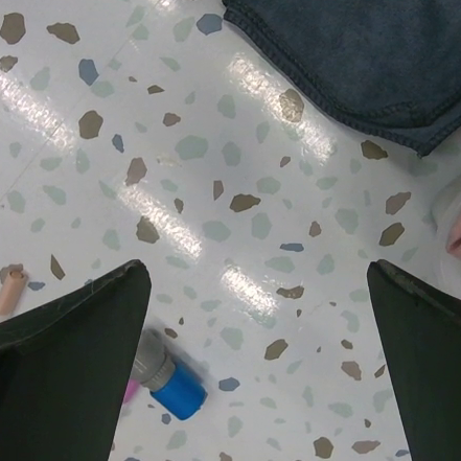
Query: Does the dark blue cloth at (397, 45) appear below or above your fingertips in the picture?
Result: Above
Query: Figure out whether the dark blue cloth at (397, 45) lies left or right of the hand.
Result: Right
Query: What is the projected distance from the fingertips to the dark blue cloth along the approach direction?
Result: 159mm
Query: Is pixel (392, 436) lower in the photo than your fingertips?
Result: Yes
